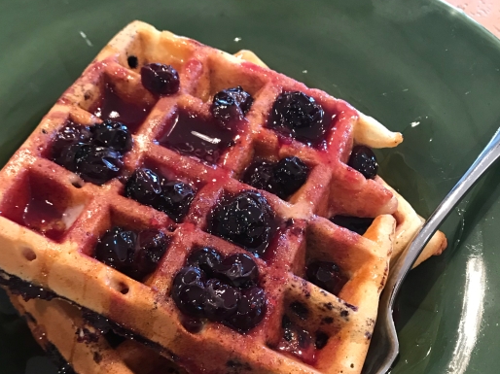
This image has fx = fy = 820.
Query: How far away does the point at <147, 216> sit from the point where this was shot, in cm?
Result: about 22.1 cm
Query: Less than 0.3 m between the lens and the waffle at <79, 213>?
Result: yes
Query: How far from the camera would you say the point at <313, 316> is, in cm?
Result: about 22.3 cm
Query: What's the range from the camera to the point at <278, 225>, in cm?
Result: about 22.7 cm
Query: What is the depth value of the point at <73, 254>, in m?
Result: about 0.215 m
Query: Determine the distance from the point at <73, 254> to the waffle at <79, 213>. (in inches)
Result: about 0.7 in
